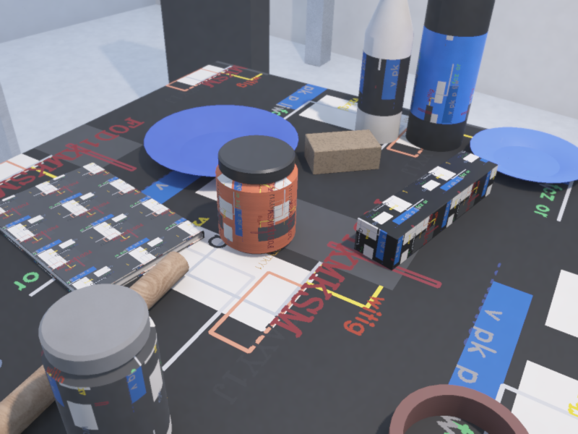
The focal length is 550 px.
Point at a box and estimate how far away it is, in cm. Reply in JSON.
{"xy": [342, 151], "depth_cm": 65.4}
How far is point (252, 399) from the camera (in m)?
0.403
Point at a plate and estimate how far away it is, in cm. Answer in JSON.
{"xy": [527, 154], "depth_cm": 71.3}
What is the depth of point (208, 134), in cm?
73.4
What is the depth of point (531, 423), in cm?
39.3
